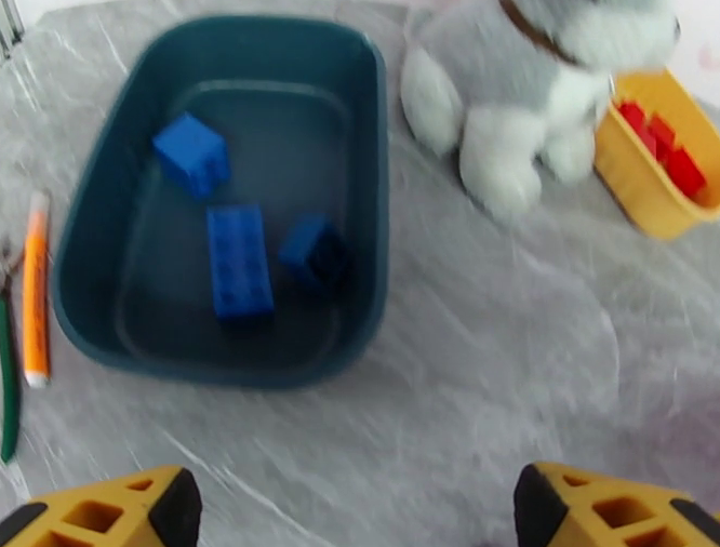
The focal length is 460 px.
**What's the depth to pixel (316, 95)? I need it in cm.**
32.2

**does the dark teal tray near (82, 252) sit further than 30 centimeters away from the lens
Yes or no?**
no

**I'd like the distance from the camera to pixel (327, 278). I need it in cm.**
25.5

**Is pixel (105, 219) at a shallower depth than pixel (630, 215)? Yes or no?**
yes

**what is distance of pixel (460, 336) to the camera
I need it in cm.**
26.7

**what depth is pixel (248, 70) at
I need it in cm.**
30.7

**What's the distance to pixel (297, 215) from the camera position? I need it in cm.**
28.2

